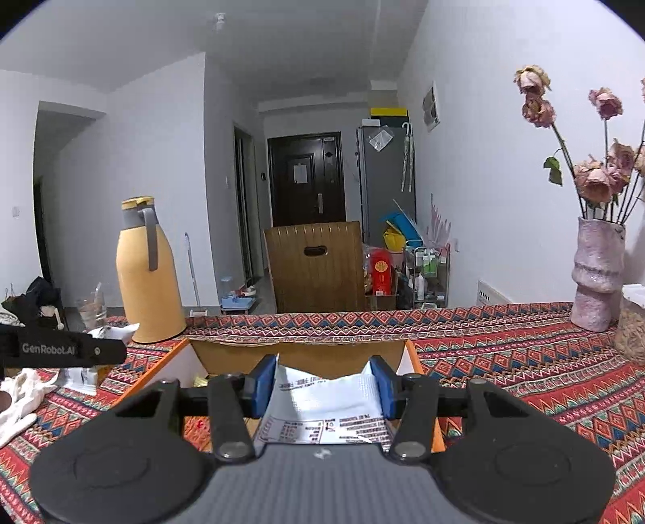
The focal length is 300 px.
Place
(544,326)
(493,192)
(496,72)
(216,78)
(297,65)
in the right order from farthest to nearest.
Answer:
(297,65) → (216,78) → (493,192) → (496,72) → (544,326)

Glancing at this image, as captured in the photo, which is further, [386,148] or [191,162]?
[386,148]

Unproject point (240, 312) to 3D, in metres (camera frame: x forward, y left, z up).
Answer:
(2.743, 0.784, -0.201)

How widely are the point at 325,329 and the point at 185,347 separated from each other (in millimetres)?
284

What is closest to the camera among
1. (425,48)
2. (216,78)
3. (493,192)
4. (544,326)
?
(544,326)

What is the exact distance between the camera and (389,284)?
1915 millimetres

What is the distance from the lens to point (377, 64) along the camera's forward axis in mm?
2594

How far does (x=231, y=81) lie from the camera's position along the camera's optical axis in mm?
2854

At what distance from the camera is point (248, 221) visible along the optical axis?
3810 mm

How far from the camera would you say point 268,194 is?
457.1 cm

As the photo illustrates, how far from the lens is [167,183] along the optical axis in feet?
8.254

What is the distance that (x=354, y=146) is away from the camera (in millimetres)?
4298

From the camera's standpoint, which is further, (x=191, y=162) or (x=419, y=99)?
(x=191, y=162)

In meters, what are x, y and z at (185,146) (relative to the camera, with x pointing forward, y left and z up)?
(2.407, 1.322, 1.370)

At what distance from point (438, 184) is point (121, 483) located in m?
2.323

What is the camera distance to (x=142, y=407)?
7.2cm

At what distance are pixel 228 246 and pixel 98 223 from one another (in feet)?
5.338

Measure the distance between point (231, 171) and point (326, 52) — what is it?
175.9 centimetres

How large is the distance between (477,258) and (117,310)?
357.9 cm

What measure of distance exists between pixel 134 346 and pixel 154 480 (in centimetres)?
63.4

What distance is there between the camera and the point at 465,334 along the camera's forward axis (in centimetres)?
52.6

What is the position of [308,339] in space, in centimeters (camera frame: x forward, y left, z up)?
(56.2, 2.9, -9.3)

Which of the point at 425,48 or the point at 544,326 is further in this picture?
the point at 425,48
